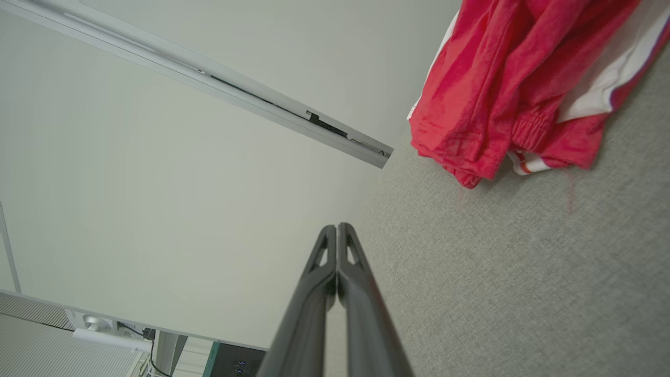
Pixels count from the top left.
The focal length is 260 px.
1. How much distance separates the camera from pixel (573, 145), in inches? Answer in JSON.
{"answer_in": 6}
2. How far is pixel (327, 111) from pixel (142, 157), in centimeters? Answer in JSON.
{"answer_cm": 43}
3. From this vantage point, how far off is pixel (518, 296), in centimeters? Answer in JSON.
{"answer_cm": 15}
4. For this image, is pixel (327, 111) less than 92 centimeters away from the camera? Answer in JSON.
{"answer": true}
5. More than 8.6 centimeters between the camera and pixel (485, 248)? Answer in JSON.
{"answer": true}
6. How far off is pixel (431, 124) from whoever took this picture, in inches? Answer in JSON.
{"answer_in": 8}
